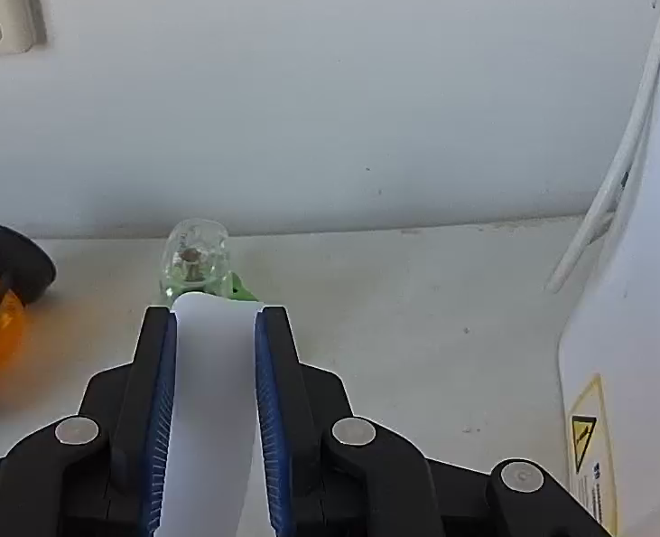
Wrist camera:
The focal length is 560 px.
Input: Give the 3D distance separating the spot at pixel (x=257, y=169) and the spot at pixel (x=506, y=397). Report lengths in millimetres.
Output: 187 mm
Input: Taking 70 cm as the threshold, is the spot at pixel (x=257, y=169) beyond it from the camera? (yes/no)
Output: no
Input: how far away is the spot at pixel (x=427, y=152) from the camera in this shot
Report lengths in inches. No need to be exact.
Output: 12 in
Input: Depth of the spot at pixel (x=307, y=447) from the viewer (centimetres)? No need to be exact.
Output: 8 cm
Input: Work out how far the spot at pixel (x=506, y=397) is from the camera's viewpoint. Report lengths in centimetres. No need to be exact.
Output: 27 cm
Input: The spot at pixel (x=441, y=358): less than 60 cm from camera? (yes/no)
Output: yes
